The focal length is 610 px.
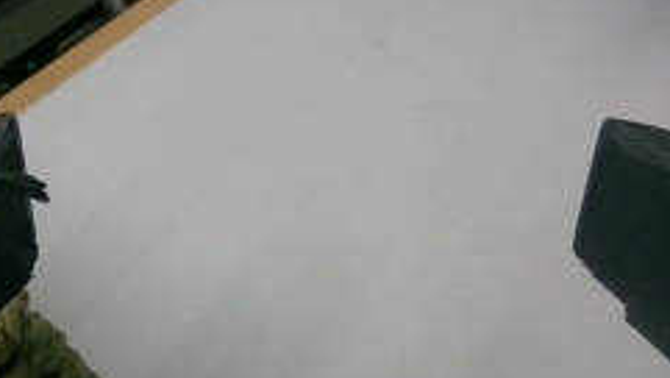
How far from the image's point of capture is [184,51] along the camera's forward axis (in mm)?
451

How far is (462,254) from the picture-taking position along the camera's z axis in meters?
0.249

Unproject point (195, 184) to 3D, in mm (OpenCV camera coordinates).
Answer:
(-75, -2, 320)

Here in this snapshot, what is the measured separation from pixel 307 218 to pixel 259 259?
3.1cm

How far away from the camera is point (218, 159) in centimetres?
33.3

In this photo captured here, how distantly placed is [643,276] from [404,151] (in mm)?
219

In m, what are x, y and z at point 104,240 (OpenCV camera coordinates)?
(-0.120, 0.027, 0.303)

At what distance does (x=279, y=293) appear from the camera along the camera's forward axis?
0.253 meters

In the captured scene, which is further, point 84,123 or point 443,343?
point 84,123

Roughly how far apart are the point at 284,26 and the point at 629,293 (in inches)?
15.21

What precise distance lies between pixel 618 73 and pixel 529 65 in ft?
0.139

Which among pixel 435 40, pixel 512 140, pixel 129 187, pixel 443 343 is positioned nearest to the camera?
pixel 443 343

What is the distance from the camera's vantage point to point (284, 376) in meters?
0.224

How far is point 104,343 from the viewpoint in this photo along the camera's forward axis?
25.2 centimetres

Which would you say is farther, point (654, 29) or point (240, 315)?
point (654, 29)

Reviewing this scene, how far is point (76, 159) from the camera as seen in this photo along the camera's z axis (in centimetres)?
36.8

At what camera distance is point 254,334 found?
0.240 m

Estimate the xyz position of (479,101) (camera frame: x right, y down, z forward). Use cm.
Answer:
(7.3, -4.5, 32.0)

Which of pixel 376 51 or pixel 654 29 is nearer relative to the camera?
pixel 654 29

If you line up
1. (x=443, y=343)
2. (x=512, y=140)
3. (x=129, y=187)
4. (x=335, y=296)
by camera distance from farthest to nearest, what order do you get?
(x=129, y=187) → (x=512, y=140) → (x=335, y=296) → (x=443, y=343)

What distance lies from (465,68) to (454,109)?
0.129 ft

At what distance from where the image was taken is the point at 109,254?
293 mm

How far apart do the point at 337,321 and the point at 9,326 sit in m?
0.146
